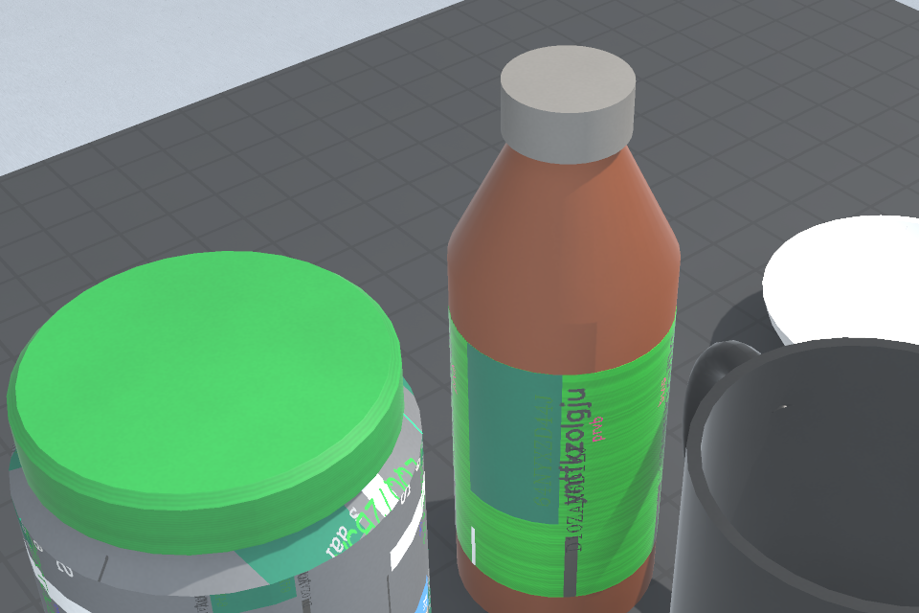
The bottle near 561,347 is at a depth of 35 cm.
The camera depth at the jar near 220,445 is 26 cm.
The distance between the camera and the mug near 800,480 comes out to 37 cm.
